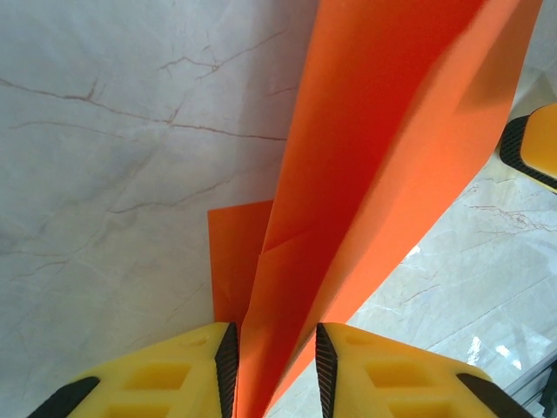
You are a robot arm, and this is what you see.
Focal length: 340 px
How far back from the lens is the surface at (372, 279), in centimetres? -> Approx. 11.6 cm.
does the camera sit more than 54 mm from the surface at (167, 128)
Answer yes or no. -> Yes.
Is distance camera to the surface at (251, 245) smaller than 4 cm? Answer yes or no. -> No.
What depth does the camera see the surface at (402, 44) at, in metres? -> Approx. 0.082 m.
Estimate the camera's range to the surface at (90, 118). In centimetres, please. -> Approx. 6.1 cm.
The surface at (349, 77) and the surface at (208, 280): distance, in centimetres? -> Approx. 6.0 cm.
